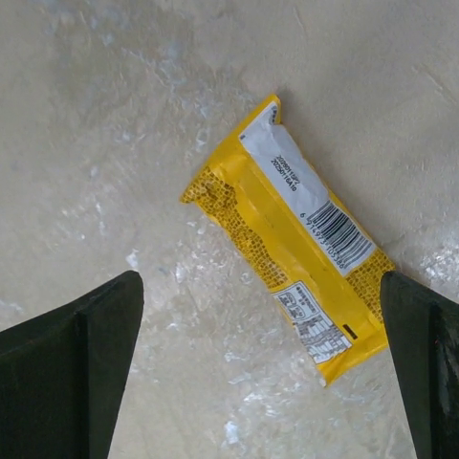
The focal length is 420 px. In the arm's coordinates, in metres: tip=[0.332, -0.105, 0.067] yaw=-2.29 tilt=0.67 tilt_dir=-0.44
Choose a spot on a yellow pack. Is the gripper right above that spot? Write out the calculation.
Yellow pack: pixel (256, 188)
Spot straight below the gripper: (279, 250)
Gap right in the image ≈ -0.010 m
Gap up in the image ≈ 0.027 m
Image right, in the arm's axes = (cos(yaw), sin(yaw)) = (cos(-2.29), sin(-2.29)) = (-0.659, -0.752)
Image up, in the arm's axes = (-sin(yaw), cos(yaw)) = (0.752, -0.659)
Move = gap right × image right + gap up × image up = -0.010 × (-0.659, -0.752) + 0.027 × (0.752, -0.659) = (0.027, -0.010) m
New position = tip + move = (0.332, -0.105) + (0.027, -0.010) = (0.359, -0.115) m
Length of the move = √(0.027² + (-0.010)²) = 0.029 m
Lined up (within 0.02 m)? 0.029 ≥ 0.02, so no
